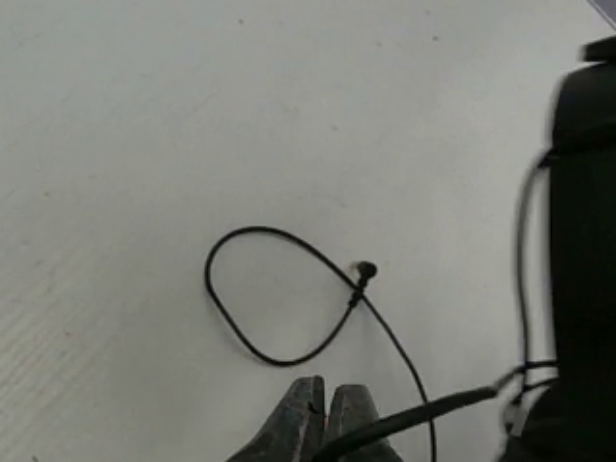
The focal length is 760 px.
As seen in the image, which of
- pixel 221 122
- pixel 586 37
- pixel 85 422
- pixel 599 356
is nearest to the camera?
pixel 599 356

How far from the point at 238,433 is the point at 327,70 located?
222mm

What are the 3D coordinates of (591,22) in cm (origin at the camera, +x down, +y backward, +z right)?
(-17.2, -63.0, 23.5)

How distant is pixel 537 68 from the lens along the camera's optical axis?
559mm

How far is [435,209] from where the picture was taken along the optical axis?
0.438 meters

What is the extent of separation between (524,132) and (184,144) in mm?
250

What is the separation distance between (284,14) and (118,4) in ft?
0.322

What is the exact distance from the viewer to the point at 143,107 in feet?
1.218

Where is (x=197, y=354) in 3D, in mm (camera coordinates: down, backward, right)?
(53, -327, -47)

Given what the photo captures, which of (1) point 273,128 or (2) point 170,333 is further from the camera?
(1) point 273,128

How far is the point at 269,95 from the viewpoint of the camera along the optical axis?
1.360ft

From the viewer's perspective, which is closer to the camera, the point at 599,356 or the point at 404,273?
the point at 599,356

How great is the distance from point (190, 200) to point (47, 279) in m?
0.078

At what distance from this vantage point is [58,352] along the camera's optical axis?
0.299 metres

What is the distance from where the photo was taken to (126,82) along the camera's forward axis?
37.4 cm

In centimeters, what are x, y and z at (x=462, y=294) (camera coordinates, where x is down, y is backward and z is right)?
(3.6, -41.9, 8.7)

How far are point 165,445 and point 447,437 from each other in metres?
0.146

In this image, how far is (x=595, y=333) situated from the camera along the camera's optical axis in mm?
172

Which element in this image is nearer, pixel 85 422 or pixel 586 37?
pixel 85 422

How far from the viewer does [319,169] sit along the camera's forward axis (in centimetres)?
40.9

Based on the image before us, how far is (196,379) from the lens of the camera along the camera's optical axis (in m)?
0.321

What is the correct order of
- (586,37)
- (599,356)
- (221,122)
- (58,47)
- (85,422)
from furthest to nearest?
1. (586,37)
2. (221,122)
3. (58,47)
4. (85,422)
5. (599,356)

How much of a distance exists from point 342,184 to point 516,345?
0.134 metres
